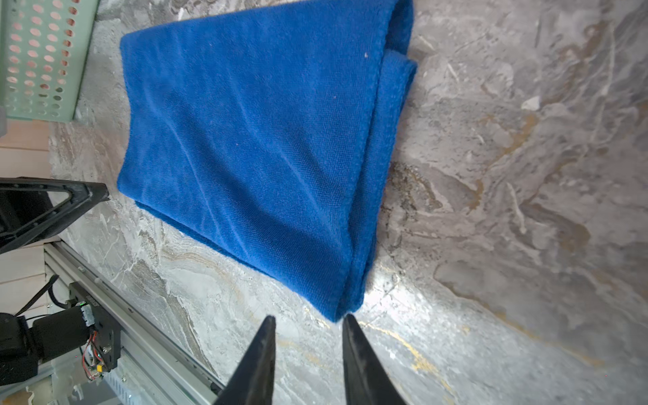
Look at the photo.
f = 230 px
What is the distance between the camera and the surface at [130, 367] (cm)? Format: JSON

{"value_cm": 33.3}

What's the z-distance of the surface at [109, 321] from the camera (cm)? Format: JSON

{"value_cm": 34.5}

Next, the distance between the surface at [161, 385] and the surface at [94, 260]. In cm, please. Format: JSON

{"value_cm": 23.4}

Let me know the depth of the surface at [94, 260]. In cm, please. Format: JSON

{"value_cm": 38.2}

How far off is the surface at [563, 91] from the surface at [130, 367] (cm)? Format: JSON

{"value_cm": 51.9}

In terms of distance to the camera, which is greater: the surface at [563, 91] or the surface at [161, 385]? Format: JSON

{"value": "surface at [161, 385]"}

In this picture, how far from the camera is the surface at [415, 176] (cm)? Format: JSON

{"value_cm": 12.6}

What's the depth to the surface at [513, 147] (cm)? Format: JSON

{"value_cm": 10.4}

